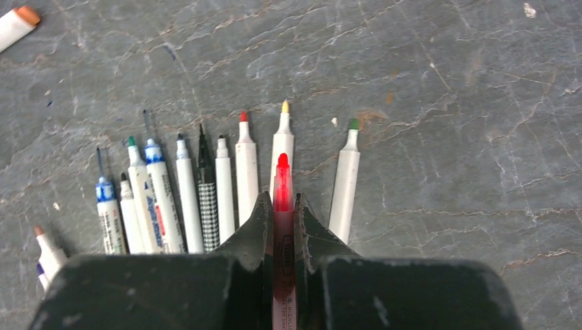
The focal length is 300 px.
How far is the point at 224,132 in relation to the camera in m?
0.191

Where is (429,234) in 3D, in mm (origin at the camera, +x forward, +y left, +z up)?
(190, -90, -44)

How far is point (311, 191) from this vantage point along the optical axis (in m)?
0.191

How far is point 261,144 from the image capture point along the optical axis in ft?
0.626

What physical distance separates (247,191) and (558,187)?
19.9 cm

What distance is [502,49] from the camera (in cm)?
18.9

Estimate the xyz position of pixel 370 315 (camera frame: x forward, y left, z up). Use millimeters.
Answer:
(30, -8, -15)

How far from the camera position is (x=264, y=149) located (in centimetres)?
19.1

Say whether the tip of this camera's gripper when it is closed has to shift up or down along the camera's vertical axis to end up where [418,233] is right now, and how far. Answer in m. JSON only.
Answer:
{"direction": "down", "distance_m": 0.026}

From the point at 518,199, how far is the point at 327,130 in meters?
0.131

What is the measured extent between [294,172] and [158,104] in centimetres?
9.9

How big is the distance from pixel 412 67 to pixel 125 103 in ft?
0.614

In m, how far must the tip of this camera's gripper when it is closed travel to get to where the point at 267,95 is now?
0.075

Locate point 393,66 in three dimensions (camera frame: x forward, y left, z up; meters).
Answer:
(0.190, -0.067, 0.064)

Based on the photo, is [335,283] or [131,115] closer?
[335,283]

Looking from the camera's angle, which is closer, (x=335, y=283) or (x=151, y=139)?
(x=335, y=283)

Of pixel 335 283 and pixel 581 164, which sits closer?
pixel 335 283

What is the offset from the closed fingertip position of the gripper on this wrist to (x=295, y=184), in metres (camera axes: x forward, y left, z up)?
(0.041, -0.005, 0.005)

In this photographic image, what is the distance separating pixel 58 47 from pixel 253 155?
0.147 metres

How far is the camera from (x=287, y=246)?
108mm

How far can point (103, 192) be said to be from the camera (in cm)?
18.5

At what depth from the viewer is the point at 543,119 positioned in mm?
189

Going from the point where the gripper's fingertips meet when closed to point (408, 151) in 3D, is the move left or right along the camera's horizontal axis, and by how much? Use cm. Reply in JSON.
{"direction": "right", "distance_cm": 7.8}

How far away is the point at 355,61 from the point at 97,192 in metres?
0.183

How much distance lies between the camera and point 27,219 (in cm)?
19.4
